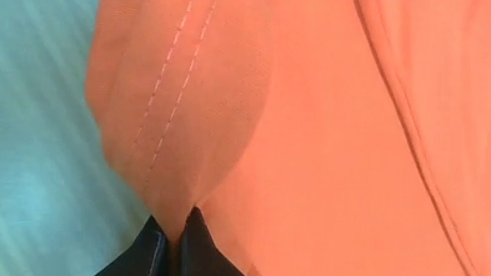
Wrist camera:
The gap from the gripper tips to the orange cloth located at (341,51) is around 0.11 m.
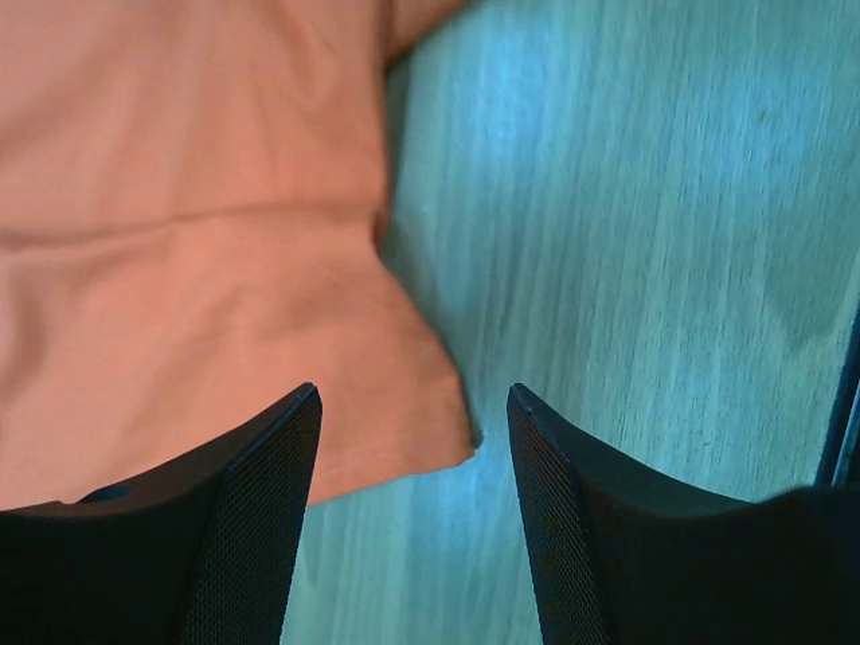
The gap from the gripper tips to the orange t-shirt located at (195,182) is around 0.14 m.
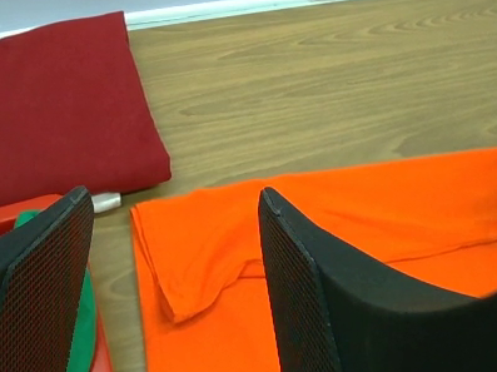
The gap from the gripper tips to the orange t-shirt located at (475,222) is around 0.39 m.
